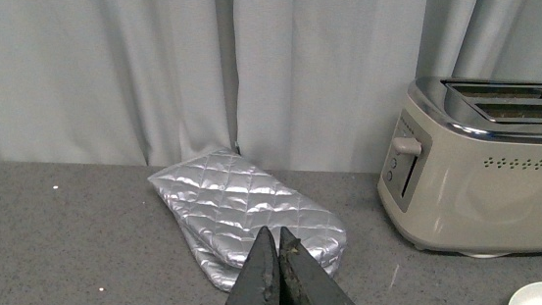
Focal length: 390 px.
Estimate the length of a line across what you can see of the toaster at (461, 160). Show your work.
Physical size ≈ 22.5 cm
Endpoints: (461, 79), (461, 252)
Apparent size = 252 − 79 = 173 px
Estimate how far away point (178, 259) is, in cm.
48.5
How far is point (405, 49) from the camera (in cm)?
53.7
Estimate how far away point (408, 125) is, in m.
0.49
